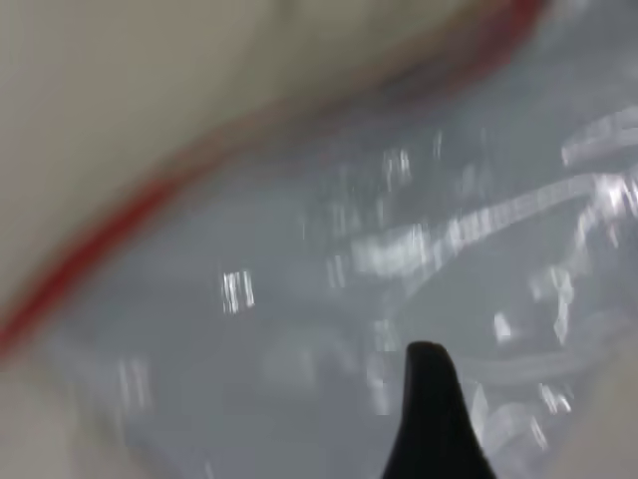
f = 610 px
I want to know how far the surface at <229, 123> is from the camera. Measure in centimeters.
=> 30.6
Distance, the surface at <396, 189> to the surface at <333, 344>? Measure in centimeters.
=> 8.8
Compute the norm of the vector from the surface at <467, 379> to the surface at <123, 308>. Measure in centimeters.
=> 17.4
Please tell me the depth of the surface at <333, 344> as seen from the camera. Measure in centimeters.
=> 30.2
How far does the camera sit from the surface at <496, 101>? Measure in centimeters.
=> 34.4
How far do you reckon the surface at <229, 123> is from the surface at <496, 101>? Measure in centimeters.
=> 15.0
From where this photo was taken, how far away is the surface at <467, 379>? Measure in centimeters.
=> 31.5
